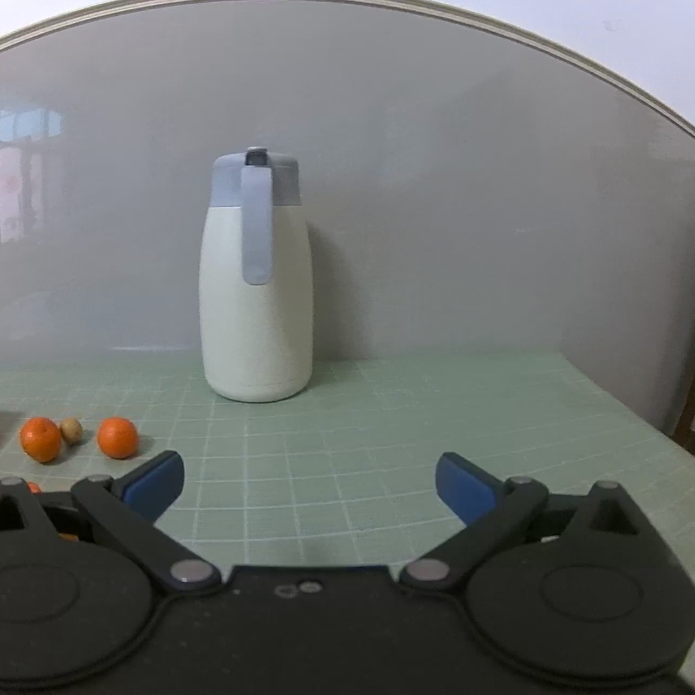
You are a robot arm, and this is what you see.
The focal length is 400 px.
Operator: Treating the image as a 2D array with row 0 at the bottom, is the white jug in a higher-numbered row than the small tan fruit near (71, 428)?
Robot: yes
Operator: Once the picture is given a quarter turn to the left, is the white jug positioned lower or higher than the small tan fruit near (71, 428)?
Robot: higher
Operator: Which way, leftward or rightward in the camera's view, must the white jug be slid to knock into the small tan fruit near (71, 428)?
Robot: leftward
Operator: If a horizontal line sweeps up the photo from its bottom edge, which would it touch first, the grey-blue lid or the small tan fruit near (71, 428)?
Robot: the small tan fruit
